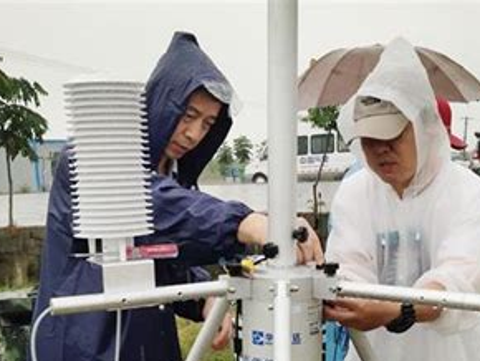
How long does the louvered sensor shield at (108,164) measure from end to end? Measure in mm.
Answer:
383 mm
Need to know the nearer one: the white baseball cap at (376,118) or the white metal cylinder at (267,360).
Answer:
the white metal cylinder
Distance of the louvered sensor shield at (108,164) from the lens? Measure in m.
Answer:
2.182 m
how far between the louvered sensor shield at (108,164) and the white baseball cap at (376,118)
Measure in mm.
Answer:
986 mm
